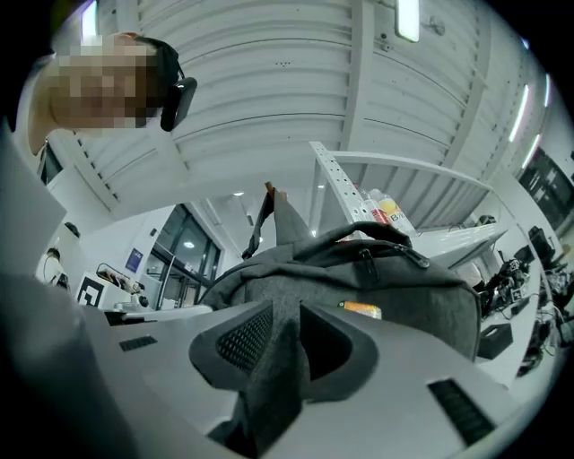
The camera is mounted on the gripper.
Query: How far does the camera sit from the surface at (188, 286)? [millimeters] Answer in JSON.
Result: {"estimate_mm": 3513}
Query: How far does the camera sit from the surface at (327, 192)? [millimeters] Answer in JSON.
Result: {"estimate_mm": 587}
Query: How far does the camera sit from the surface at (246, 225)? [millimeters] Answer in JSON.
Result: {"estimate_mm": 4857}
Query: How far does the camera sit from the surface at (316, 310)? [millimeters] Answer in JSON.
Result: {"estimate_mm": 85}
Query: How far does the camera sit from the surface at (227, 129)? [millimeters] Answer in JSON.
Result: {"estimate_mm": 1093}
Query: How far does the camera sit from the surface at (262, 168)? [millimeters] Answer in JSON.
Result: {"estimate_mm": 1312}
